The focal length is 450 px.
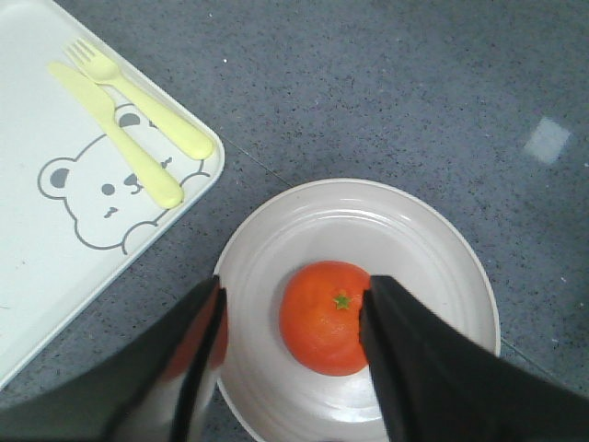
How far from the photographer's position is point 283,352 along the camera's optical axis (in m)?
0.316

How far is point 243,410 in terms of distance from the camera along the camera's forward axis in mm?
290

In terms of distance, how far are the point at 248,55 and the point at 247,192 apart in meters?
0.136

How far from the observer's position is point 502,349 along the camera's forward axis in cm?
32.8

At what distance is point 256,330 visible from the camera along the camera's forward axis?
320 millimetres

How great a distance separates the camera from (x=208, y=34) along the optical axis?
41.9cm

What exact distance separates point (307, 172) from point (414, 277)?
117 mm

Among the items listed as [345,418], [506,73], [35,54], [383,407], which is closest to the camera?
[383,407]

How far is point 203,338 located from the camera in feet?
0.323

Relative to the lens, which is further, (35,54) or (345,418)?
(35,54)

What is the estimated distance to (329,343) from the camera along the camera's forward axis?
0.878ft

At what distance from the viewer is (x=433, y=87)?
411mm

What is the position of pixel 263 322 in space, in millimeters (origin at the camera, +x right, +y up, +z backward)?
(-23, -87, -323)

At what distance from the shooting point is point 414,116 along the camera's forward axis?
1.307ft

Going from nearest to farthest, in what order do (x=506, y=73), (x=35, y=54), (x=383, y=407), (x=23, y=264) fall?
1. (x=383, y=407)
2. (x=23, y=264)
3. (x=35, y=54)
4. (x=506, y=73)

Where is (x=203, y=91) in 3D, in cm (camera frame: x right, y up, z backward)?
(-8.0, 9.5, -39.5)

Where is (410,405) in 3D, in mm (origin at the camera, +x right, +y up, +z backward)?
(22, -39, -87)

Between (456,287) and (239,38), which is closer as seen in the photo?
(456,287)

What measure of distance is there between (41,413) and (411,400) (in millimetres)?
62

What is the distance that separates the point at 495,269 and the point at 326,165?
0.155 m

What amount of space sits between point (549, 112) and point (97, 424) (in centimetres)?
44.5

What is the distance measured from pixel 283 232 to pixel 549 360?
0.213 m
